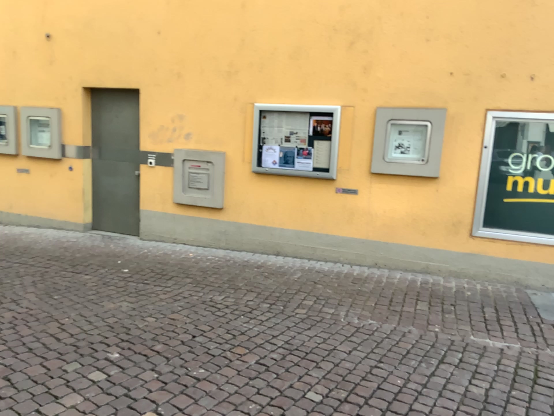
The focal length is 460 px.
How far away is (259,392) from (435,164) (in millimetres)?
3336

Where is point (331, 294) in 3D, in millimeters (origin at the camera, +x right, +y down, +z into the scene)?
(571, 842, 4449)

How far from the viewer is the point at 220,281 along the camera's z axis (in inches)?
192

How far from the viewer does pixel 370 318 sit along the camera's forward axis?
3852 millimetres

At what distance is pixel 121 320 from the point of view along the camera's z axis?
3.57m

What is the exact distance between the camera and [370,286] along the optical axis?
15.5ft

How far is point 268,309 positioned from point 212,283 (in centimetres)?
98

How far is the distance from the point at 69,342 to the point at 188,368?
898 mm

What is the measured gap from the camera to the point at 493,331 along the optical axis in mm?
3650

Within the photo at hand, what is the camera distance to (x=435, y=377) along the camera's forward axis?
9.51 feet

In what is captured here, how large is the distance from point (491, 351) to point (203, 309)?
2.27m

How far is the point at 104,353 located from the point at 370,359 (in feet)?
5.80

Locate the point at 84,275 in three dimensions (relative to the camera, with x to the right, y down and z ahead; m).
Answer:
(-2.02, 0.72, 4.91)

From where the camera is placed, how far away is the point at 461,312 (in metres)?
4.02

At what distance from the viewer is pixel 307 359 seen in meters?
3.06

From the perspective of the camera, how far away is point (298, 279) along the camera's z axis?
16.3 ft

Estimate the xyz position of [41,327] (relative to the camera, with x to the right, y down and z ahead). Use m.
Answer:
(-1.69, 0.87, 3.34)
